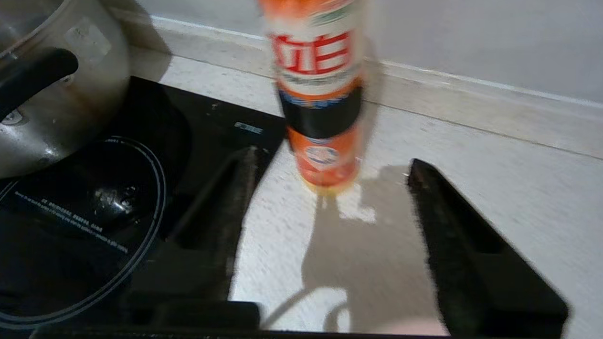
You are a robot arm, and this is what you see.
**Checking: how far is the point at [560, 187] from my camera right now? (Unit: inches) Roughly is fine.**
10 in.

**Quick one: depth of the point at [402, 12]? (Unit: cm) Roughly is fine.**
29 cm.

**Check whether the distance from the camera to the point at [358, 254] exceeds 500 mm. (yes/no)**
No.

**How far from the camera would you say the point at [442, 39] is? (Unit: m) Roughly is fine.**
0.29 m.

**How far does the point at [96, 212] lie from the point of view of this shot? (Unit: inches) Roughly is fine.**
11 in.

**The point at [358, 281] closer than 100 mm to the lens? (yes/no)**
No.

